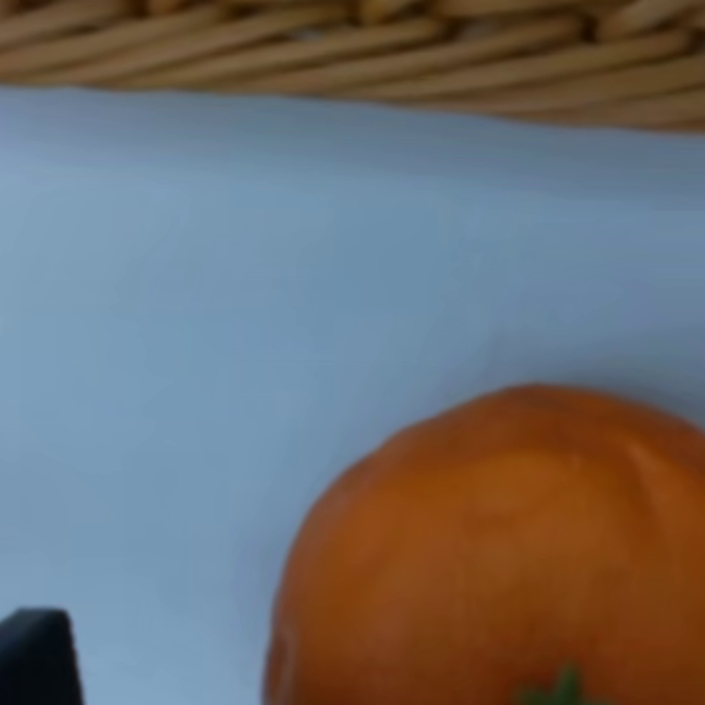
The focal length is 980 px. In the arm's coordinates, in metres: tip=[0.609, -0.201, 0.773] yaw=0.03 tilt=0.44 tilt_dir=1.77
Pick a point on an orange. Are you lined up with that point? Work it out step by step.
Orange: at (555, 573)
Where the gripper would land: (474, 651)
Gap right in the image ~ 0.009 m
Gap up in the image ~ 0.011 m
Image right, in the arm's axes = (cos(yaw), sin(yaw)) = (cos(0.03), sin(0.03)) = (1.000, 0.030)
Image up, in the arm's axes = (-sin(yaw), cos(yaw)) = (-0.030, 1.000)
Move = gap right * image right + gap up * image up = 0.009 * (1.000, 0.030) + 0.011 * (-0.030, 1.000) = (0.009, 0.011) m
Target = tip + move = (0.609, -0.201) + (0.009, 0.011) = (0.618, -0.190) m
Distance to move = sqrt(0.009**2 + 0.011**2) = 0.014 m
Lined up (within 0.02 m)? 0.014 < 0.02, so yes
